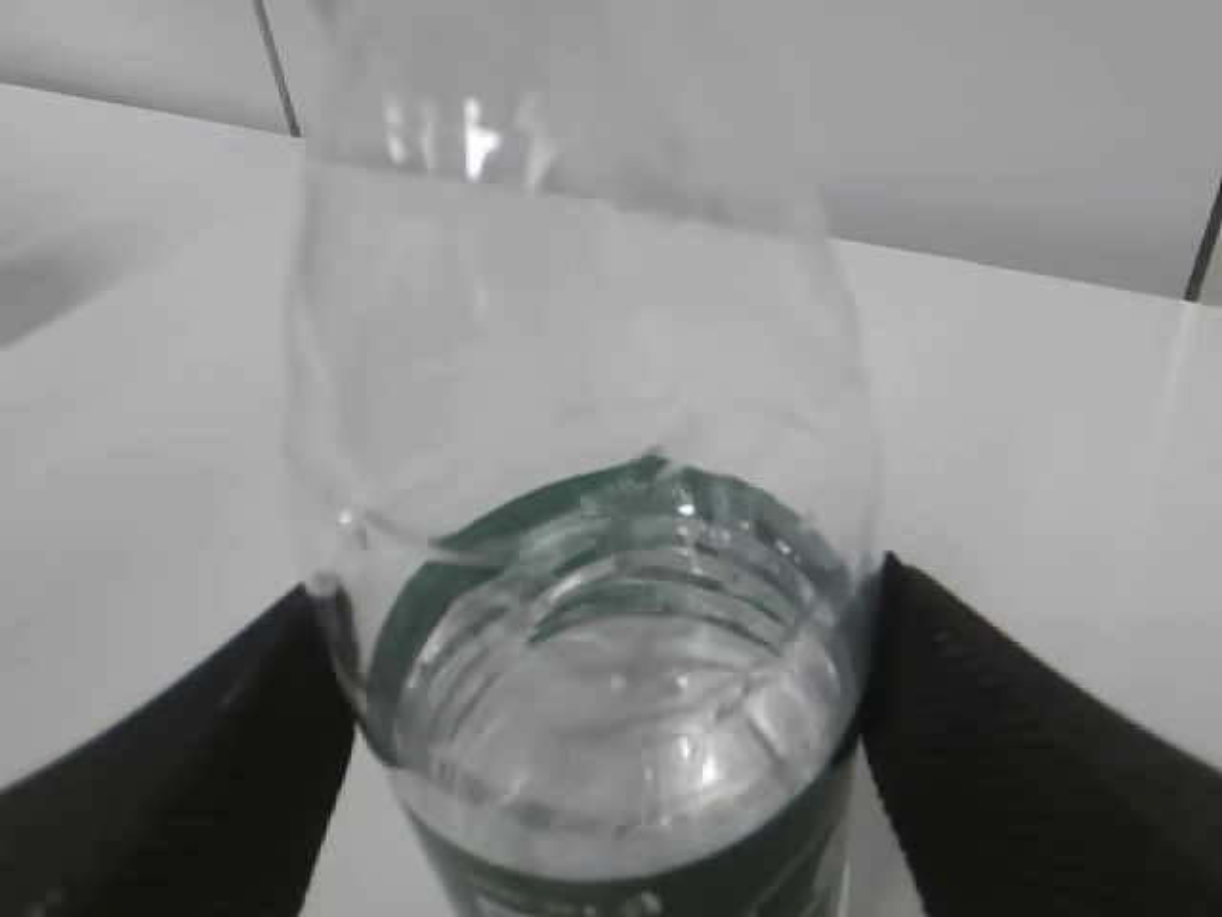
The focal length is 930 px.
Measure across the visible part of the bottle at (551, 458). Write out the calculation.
Real span ≈ 17.1 cm
Opposite edges: (289, 458), (877, 458)
Span in the image = 877 − 289 = 588 px
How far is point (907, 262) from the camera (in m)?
0.337
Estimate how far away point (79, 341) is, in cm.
34.3
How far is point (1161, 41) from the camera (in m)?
0.294
